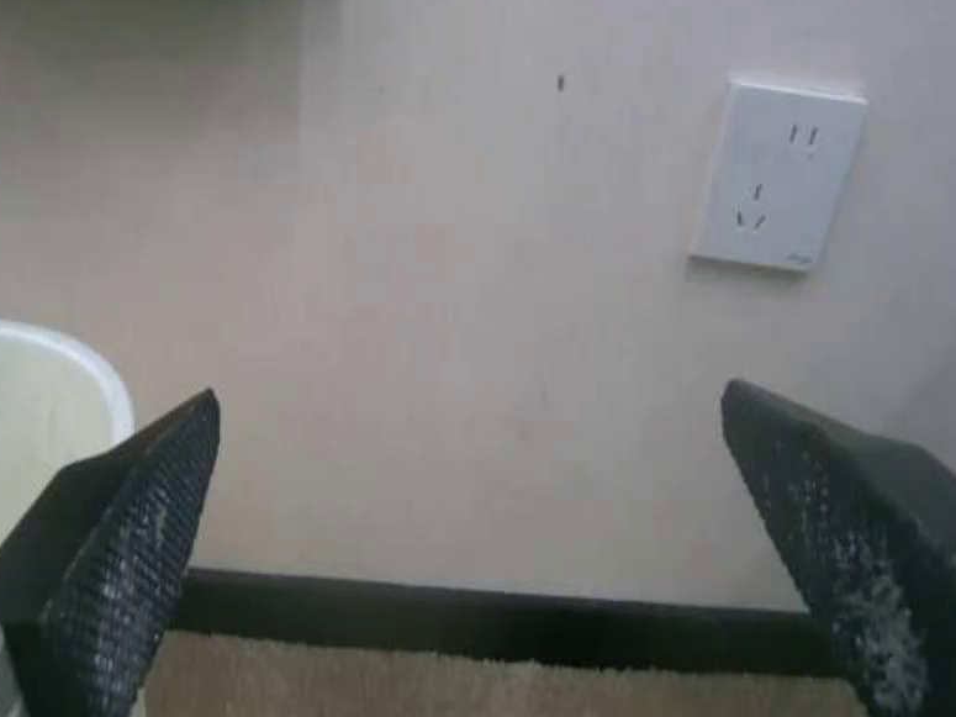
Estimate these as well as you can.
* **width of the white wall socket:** 9.1 centimetres
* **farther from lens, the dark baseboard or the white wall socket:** The dark baseboard
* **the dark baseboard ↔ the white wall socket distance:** 34.5 centimetres
